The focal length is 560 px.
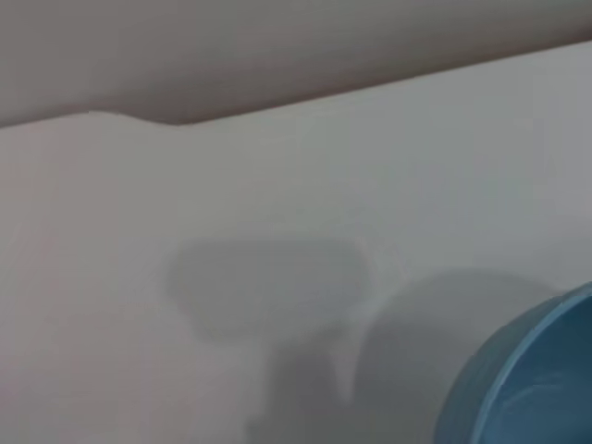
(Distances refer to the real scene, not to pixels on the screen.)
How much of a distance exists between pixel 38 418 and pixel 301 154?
0.195 m

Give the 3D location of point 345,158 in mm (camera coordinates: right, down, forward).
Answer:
(33, -40, 337)

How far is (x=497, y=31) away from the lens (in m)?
0.406

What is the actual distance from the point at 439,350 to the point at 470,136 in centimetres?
14.0

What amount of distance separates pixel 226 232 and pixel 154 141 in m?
0.075

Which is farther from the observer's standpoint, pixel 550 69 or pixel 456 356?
pixel 550 69

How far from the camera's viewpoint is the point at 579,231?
1.032 feet

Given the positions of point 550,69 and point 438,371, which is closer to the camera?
point 438,371

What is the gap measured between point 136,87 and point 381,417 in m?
0.242

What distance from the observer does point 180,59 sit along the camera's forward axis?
1.135 ft

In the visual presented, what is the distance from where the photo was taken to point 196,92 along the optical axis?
0.375 m

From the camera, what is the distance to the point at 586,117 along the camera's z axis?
1.170 feet

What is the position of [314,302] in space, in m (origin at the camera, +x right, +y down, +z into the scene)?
(0.013, 0.040, 0.288)

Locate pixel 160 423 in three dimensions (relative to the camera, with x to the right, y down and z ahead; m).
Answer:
(-0.057, 0.088, 0.251)

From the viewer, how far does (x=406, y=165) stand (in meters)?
0.335

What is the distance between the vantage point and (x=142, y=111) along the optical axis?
0.376 meters

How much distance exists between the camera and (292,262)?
30.1 centimetres

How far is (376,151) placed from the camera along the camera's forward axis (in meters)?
0.340

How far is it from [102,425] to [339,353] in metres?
0.111

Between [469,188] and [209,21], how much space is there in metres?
0.177
